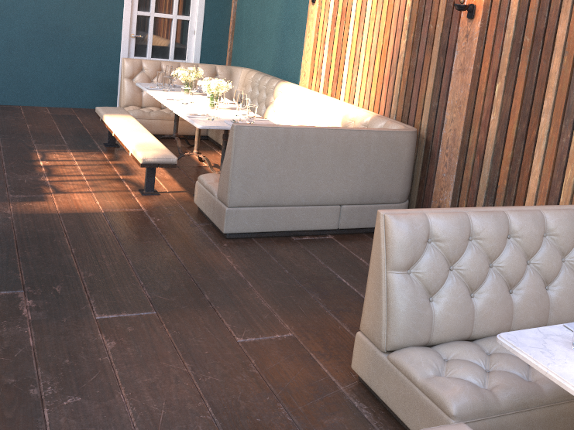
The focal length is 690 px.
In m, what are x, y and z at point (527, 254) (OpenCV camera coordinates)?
(1.19, 0.19, 3.40)

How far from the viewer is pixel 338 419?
10.1 feet

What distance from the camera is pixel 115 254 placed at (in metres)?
4.57

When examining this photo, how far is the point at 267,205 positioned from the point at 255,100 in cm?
345

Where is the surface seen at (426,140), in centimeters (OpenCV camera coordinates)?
(116, -62, 564)

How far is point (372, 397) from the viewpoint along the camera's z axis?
3.26 meters

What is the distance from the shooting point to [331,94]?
23.4ft

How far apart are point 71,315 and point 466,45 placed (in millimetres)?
3423

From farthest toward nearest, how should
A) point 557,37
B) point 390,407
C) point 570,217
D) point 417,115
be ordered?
point 417,115, point 557,37, point 570,217, point 390,407

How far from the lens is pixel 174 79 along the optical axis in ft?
23.9

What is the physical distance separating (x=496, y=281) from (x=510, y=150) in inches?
68.6

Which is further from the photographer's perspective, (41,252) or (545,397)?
(41,252)

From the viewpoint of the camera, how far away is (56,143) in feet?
24.0

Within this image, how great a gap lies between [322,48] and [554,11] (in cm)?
327

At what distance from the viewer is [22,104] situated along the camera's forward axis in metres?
9.13

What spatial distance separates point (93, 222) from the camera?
5.10 meters

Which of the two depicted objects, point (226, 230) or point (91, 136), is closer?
point (226, 230)

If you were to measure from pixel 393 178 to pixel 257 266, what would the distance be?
149 centimetres

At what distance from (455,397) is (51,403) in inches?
64.6

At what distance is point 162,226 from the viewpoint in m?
5.18

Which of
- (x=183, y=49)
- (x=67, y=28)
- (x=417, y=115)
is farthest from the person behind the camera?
(x=183, y=49)

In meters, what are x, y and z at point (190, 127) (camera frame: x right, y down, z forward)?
(-1.15, -1.05, 8.20)

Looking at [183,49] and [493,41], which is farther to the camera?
[183,49]
